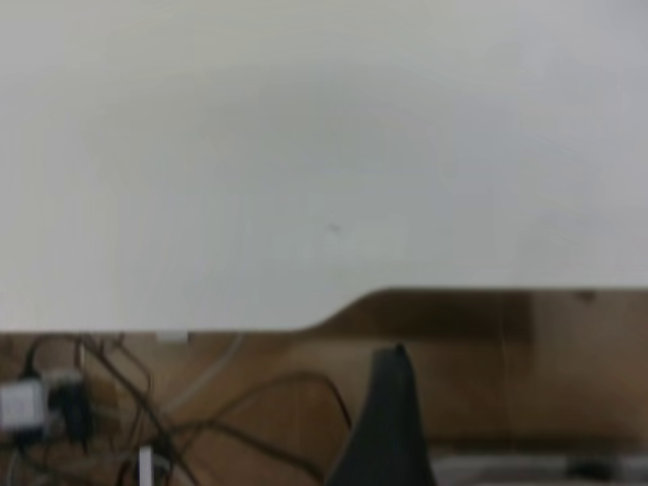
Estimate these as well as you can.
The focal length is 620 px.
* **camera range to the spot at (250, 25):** 39 cm.
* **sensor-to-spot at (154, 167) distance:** 37 cm.
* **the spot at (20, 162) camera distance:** 37 cm.
